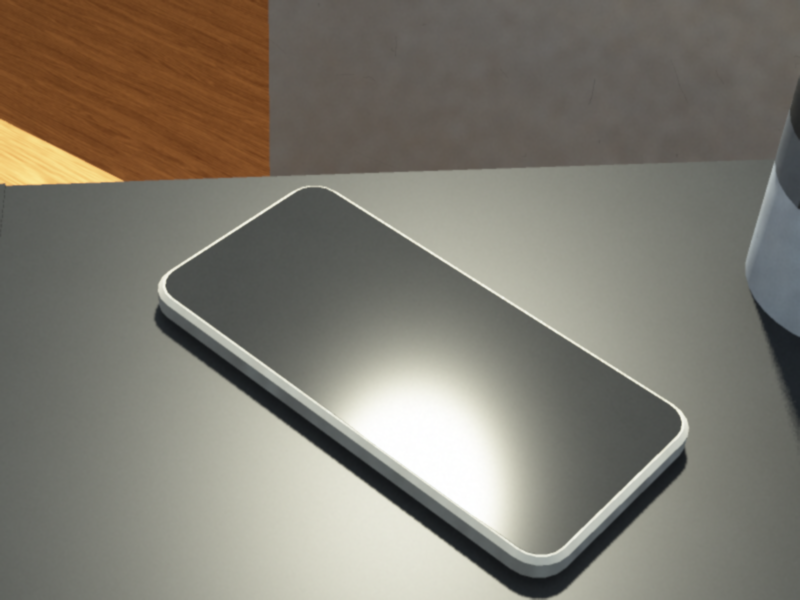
* **real distance the phone at 428,376 to the spot at 799,488:** 102 mm.
* **the phone at 428,376 depth value:** 404 mm.
* **measured distance the spot at 798,93 to the spot at 267,170:** 1795 mm.
* **the spot at 636,159 depth (from camera):** 1181 mm.
* **depth at the spot at 798,93:** 405 mm.
* **the spot at 267,170 distance from viewpoint:** 2171 mm.
* **deeper object, the spot at 799,488 vs the spot at 627,255:** The spot at 627,255.
* **the spot at 454,588 camera range:** 365 mm.
